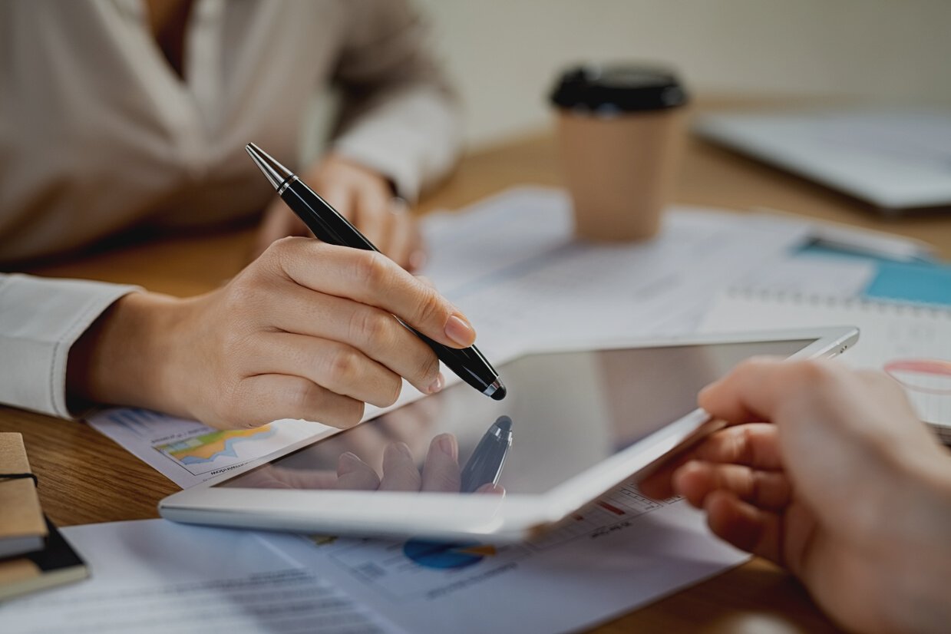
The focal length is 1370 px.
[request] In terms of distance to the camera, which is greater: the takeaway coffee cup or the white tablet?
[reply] the takeaway coffee cup
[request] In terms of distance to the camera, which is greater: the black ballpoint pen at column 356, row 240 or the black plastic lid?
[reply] the black plastic lid
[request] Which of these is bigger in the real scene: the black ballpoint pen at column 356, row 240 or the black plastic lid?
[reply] the black ballpoint pen
